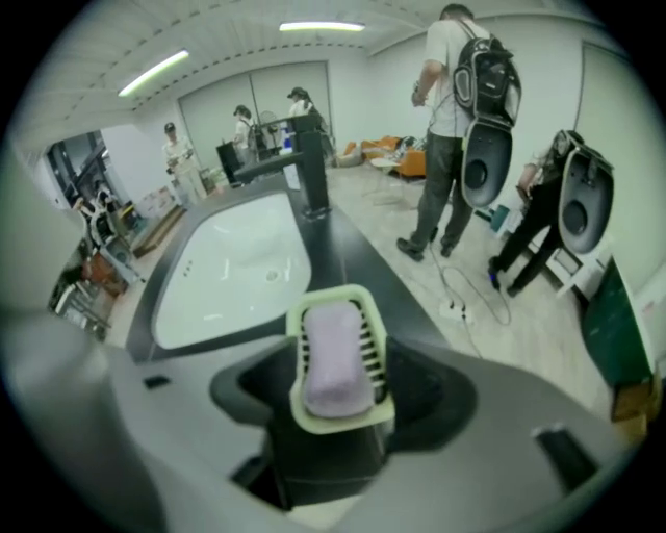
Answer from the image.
### Tell me how far into the scene the black tap located at column 310, row 172 sits, measured from the camera. Give it in inches. Return JSON.
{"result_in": 9.7}

### Estimate depth: point column 277, row 168. Give it in inches. Return JSON.
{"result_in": 8.4}

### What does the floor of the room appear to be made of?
Pale, smooth tile or stone-like material

### Tell me which of point column 270, row 144 and point column 451, row 328 sits nearer to the lens. Return JSON.
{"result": "point column 451, row 328"}

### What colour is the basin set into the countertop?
The basin is white.

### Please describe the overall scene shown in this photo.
The photo shows a bright indoor room with white walls and ceiling lights, viewed through a wide-angle lens. In the foreground, a gripper is positioned at a bar of soap in its dish, next to a basin set in a dark countertop. Several people stand in the background, some of them wearing large backpacks, with furniture and other items around the room.

